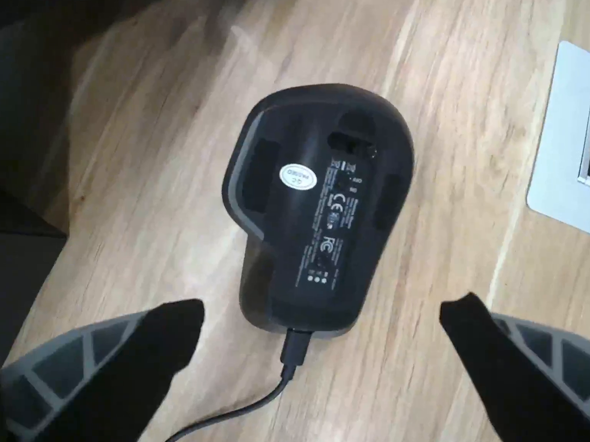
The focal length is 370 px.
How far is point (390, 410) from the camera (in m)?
0.191
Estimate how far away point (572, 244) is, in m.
0.209
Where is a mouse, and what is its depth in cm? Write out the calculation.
Position in the image: (313, 207)
Opposite edges: (262, 328), (353, 86)
Apparent span = √((353 - 262)² + (328 - 86)²) = 259 px
Physical span ≈ 11.5 cm
Distance = focal length × physical span / apparent span = 370 × 11.5 / 259 = 16.4 cm
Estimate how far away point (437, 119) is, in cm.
21.5
